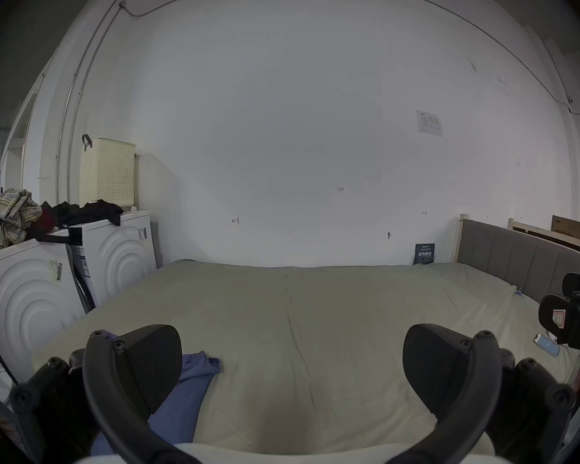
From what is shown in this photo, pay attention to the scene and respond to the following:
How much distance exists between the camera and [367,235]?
1.177 metres

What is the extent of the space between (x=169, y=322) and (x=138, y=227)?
747mm

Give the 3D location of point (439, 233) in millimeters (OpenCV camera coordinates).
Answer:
(1060, 13, 1145)

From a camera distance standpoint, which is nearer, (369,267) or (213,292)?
(213,292)

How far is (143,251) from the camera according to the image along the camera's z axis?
1.032 meters

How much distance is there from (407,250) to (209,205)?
134.5cm

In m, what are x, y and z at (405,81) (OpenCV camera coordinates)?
(0.806, -1.055, 0.958)

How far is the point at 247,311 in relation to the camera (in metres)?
0.681

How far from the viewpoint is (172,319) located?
1.910ft

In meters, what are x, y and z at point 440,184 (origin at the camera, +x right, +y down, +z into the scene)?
(1.039, -0.325, 1.084)

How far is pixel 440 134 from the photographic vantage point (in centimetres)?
101.5

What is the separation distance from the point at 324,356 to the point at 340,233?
82.0 centimetres

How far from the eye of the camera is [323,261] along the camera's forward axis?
3.997ft

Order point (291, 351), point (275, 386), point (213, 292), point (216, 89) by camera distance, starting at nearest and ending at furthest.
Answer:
point (275, 386), point (291, 351), point (213, 292), point (216, 89)

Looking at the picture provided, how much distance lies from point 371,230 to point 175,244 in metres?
1.333

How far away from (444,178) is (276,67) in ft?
4.479

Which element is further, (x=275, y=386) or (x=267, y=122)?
(x=267, y=122)

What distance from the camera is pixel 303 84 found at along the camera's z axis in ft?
3.353

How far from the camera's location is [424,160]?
3.491 feet

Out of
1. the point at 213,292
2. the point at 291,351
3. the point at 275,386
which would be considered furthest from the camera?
the point at 213,292

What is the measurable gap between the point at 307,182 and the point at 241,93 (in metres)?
0.737

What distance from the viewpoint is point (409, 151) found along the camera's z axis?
3.483 ft
